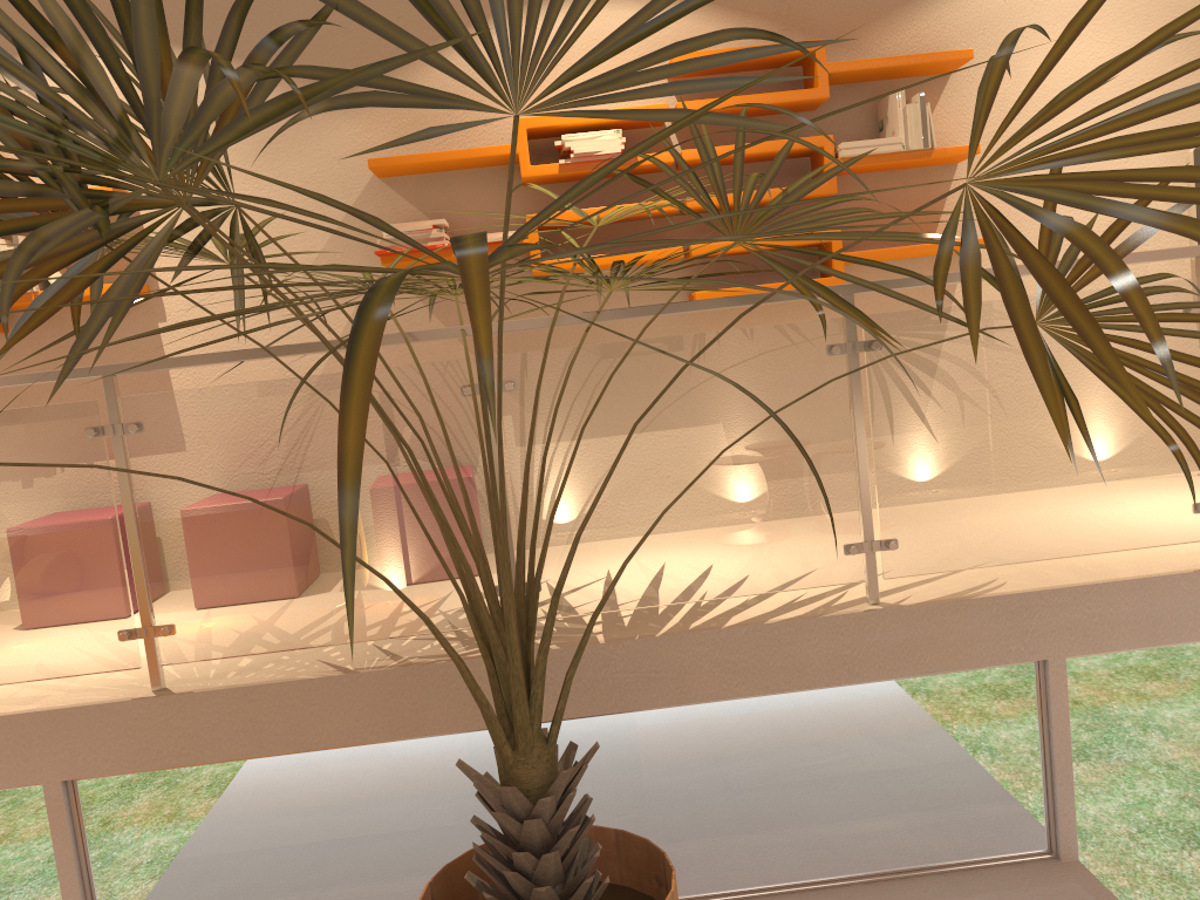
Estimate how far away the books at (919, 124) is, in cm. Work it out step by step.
Edges: (919, 92), (925, 148)
Actual size ≈ 22.1 cm
Size in the image = sqrt((925 - 919)^2 + (148 - 92)^2) = 56 px
Focal length ≈ 1040 px
Distance from the camera = focal length * actual size / size in the image = 1040 * 22.1 / 56 = 410.4 cm
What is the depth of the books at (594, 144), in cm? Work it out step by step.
Edges: (555, 146), (626, 139)
Actual size ≈ 27.4 cm
Size in the image = sqrt((626 - 555)^2 + (146 - 139)^2) = 71 px
Distance from the camera = focal length * actual size / size in the image = 1040 * 27.4 / 71 = 401.4 cm
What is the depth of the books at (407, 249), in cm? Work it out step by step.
Edges: (375, 253), (449, 244)
Actual size ≈ 28.9 cm
Size in the image = sqrt((449 - 375)^2 + (253 - 244)^2) = 75 px
Distance from the camera = focal length * actual size / size in the image = 1040 * 28.9 / 75 = 400.7 cm
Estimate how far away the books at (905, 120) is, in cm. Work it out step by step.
Edges: (901, 90), (907, 150)
Actual size ≈ 23.7 cm
Size in the image = sqrt((907 - 901)^2 + (150 - 90)^2) = 60 px
Distance from the camera = focal length * actual size / size in the image = 1040 * 23.7 / 60 = 410.8 cm
